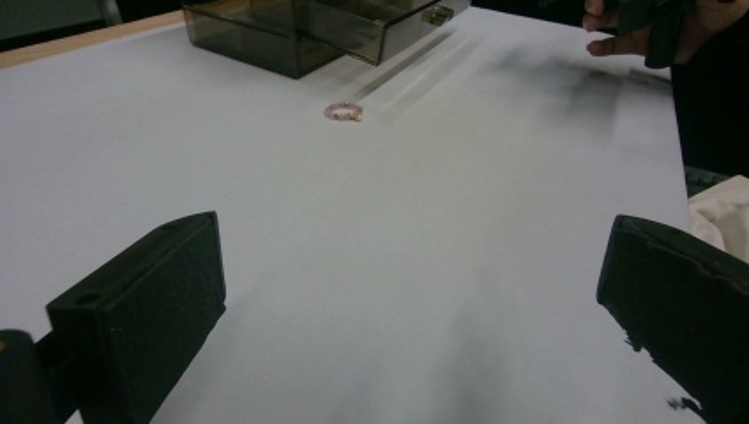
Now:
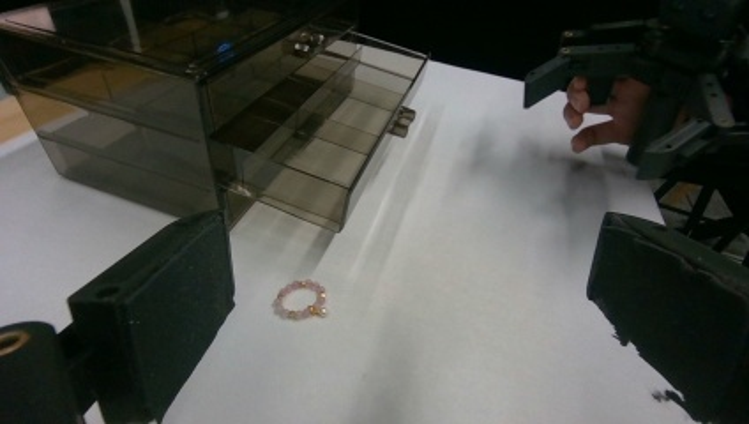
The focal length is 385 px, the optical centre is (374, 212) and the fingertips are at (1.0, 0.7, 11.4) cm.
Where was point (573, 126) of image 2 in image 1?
[589, 29]
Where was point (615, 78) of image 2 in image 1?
out of view
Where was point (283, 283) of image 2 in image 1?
[333, 102]
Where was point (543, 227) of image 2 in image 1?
[548, 104]
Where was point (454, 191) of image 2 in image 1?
[479, 77]
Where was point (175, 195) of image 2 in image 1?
[266, 52]
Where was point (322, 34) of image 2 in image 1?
out of view
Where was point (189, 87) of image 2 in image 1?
out of view
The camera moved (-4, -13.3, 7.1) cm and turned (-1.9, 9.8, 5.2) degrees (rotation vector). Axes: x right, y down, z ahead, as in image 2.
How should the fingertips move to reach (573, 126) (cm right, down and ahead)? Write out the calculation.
Match in image 1: (589, 29)
Lens distortion: small
Without the rotation = (589, 29) rotated by (1.9, -9.8, -5.2) degrees = (496, 12)
Disparity in y = 12 - 126 = -114 px
Pixels from centre = 12 - 212 = -200 px
Depth = (focal length * move down - pixels from centre * move ahead) / disparity = (385 * (-13.3) - (-200) * 7.1) / (-114) = (-5120.5 - (-1420)) / (-114) = -3700.5 / (-114) = 32.5 cm
Right of the camera = (x - centre x) * depth / focal length = (573 - 374) * 32.5 / 385 = 16.8 cm
Down from the camera = (y - centre y) * depth / focal length = (126 - 212) * 32.5 / 385 = -7.3 cm
From the fingertips = (right, down, depth) - fingertips = (16.8, -7.3, 32.5) - (1.0, 0.7, 11.4) = (15.8, -8.0, 21.1) cm
Between the fingers? no
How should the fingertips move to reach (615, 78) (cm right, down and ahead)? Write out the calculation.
Match in image 1: out of view, so can't triangulate
Depth by eye: about 28.5 cm
Right of the camera: about 18.0 cm
Down from the camera: about -10.0 cm
From the fingertips = (right, down, depth) - fingertips = (18.0, -10.0, 28.5) - (1.0, 0.7, 11.4) = (17.0, -10.7, 17.1) cm
Between the fingers? no
